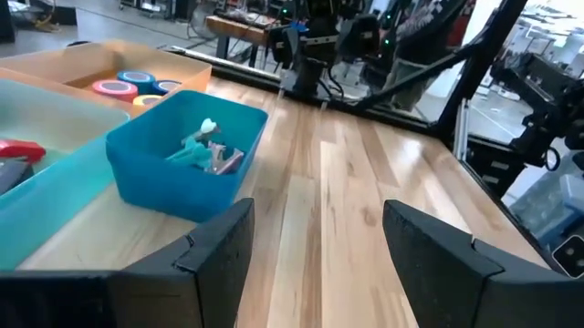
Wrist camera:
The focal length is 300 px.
Right now, the small red stapler is 33.7cm from the gripper tips.
